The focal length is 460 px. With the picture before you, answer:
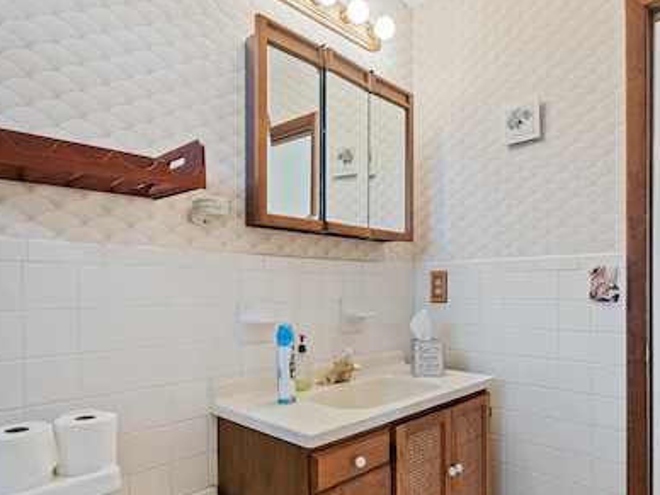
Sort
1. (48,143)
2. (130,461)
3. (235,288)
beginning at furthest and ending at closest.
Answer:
1. (235,288)
2. (130,461)
3. (48,143)

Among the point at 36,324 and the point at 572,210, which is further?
the point at 572,210

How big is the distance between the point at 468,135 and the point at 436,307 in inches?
31.7

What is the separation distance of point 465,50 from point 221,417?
183 centimetres

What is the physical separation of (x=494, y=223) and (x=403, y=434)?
100cm

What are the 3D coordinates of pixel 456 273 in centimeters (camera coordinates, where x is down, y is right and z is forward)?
(12, 59, 203)

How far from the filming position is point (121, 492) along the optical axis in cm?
131

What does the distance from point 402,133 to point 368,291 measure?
29.4 inches

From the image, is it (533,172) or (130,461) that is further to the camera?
(533,172)

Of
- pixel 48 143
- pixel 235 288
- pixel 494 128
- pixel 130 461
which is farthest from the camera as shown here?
pixel 494 128

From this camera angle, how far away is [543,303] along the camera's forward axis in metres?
1.70

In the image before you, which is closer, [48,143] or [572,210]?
[48,143]

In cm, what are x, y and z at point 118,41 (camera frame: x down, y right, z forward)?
(-56, -56, 140)

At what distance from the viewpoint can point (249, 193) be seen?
1615 mm

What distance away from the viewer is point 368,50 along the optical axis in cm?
209

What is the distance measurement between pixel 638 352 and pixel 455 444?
71 centimetres

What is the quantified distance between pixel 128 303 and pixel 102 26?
0.75 meters

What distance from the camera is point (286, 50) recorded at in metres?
1.71

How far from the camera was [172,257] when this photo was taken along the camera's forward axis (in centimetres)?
145

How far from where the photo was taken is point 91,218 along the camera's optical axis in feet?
4.39

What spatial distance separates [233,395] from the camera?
5.01ft

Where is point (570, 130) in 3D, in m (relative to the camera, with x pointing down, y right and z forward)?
(-0.45, 0.93, 1.67)

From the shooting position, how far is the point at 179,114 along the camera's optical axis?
1507 mm
